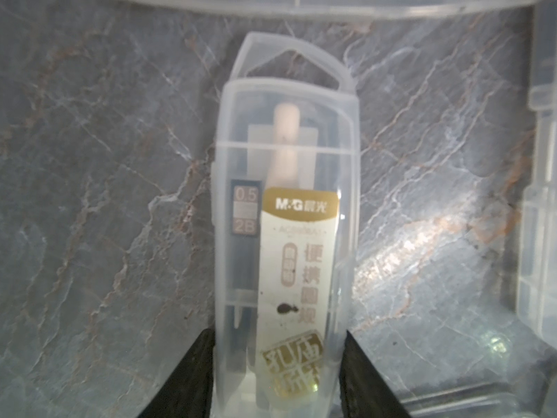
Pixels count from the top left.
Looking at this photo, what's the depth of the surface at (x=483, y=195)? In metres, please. 0.080m
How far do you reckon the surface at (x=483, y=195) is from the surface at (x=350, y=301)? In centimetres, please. 5.7cm
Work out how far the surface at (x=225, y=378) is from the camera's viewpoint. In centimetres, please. 8.0cm
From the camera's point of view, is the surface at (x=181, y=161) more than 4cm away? yes
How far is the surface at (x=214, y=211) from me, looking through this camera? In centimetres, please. 8.3cm
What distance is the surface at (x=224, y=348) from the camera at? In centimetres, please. 7.9cm
